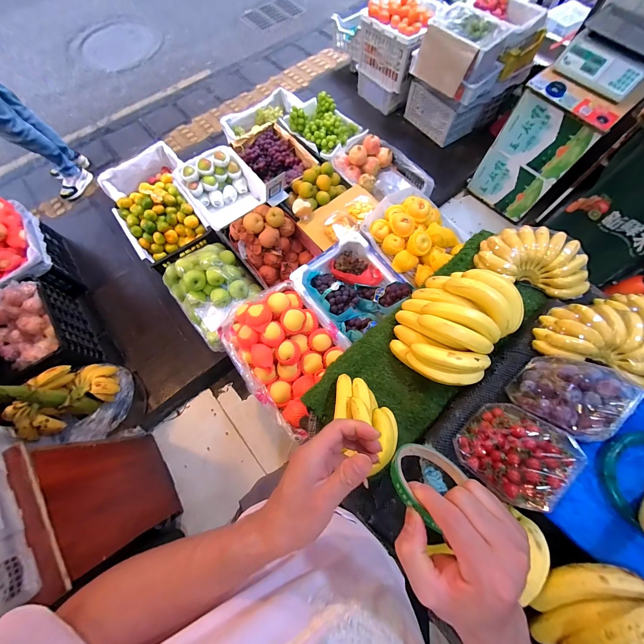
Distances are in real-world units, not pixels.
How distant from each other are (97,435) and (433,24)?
9.047 ft

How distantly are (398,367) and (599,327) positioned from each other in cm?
39.8

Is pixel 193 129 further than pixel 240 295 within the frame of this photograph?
Yes

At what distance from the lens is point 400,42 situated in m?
1.697

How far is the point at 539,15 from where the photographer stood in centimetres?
161.6

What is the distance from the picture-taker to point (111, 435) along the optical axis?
133.2cm

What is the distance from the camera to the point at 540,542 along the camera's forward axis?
421 mm

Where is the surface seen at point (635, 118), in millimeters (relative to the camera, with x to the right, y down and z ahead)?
(1291, -839, 1134)

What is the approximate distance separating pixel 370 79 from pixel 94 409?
8.993ft

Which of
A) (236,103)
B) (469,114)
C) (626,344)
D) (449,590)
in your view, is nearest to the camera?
(449,590)

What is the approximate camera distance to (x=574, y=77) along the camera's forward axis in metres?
1.285

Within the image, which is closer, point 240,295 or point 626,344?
point 626,344

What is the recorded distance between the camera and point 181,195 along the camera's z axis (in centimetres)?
142.1

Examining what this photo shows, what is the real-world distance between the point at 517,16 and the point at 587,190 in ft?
4.068

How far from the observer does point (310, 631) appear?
23.7cm

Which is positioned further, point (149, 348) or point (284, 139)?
point (284, 139)

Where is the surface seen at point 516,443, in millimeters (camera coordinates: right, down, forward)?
(321, 200, 453)

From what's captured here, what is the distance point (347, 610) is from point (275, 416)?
0.727 metres

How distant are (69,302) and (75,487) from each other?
1.046 metres

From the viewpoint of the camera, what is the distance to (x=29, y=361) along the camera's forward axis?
1.195 metres

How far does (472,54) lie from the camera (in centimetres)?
148.6

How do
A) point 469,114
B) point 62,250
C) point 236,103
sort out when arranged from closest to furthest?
point 62,250
point 469,114
point 236,103

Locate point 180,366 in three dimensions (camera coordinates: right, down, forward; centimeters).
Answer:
(-76.9, 24.2, 149.8)
